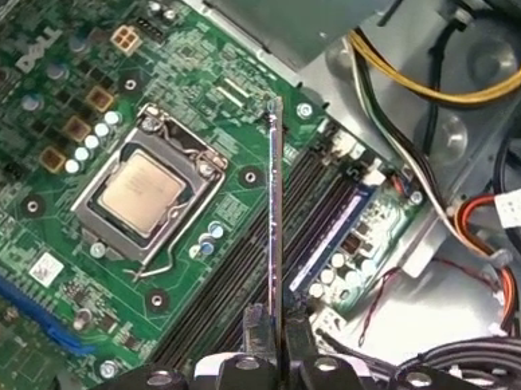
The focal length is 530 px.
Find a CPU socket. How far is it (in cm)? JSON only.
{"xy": [160, 178], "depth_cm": 25.5}
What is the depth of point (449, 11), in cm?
29.4
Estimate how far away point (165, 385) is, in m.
0.099
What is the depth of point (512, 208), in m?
0.207
